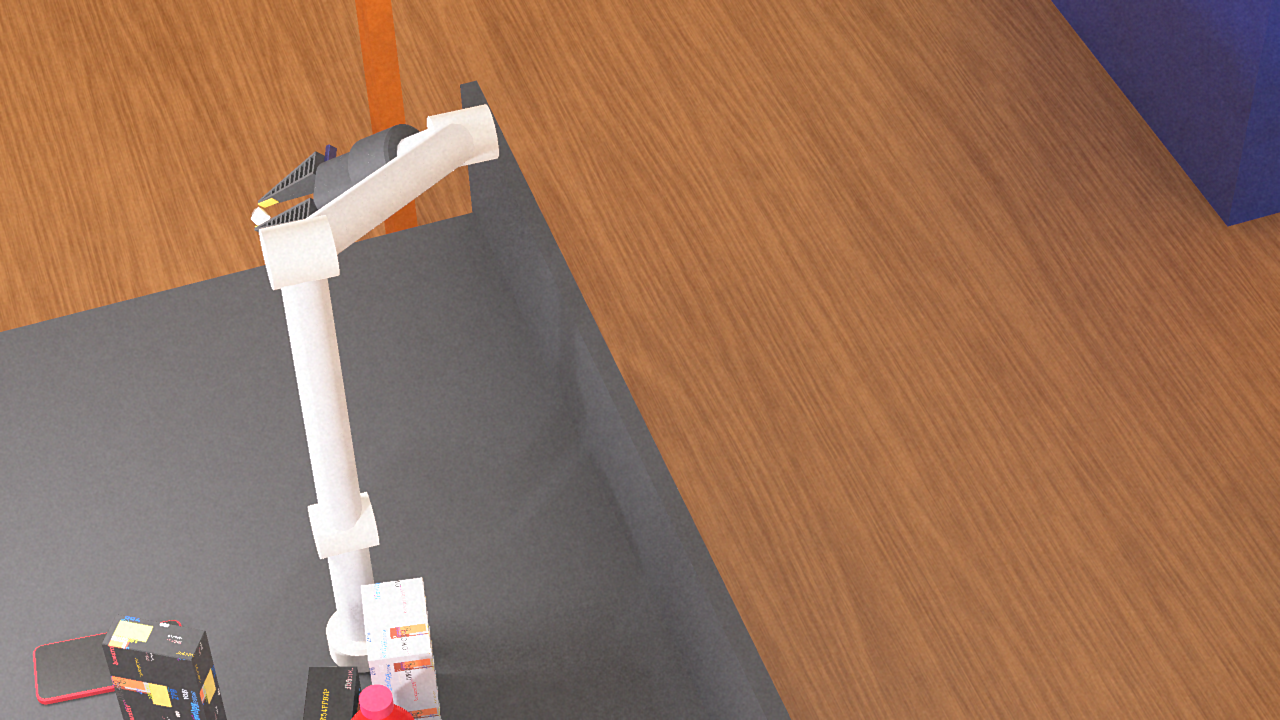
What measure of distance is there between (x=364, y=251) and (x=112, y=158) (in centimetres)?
118.5

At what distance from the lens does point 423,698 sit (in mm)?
2339

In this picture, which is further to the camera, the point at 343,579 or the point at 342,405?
the point at 343,579

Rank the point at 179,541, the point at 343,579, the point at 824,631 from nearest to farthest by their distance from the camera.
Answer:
the point at 343,579
the point at 179,541
the point at 824,631

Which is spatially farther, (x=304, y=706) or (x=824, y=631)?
(x=824, y=631)

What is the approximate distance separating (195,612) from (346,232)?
0.58 meters

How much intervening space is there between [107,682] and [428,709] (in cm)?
34.2

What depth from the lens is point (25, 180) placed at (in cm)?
391.0

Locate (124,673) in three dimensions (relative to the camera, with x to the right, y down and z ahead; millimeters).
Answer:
(-476, 289, 2289)

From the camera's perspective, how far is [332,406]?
7.219 ft

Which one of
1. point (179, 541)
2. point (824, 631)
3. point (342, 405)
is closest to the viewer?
point (342, 405)

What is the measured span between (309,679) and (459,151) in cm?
53.7

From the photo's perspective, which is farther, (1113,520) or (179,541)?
(1113,520)

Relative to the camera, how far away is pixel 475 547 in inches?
101.35

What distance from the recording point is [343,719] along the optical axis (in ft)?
7.79

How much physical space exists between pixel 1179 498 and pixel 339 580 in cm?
143.9

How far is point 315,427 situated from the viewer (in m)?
2.22

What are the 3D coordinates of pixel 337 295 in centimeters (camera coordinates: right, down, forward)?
(-34.7, -7.4, 284.3)

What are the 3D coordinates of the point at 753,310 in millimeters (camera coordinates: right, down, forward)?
(168, -73, 3667)

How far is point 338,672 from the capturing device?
241.4 centimetres

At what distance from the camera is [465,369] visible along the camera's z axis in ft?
9.04

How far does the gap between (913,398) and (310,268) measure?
1.62 metres

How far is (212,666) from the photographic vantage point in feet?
7.56
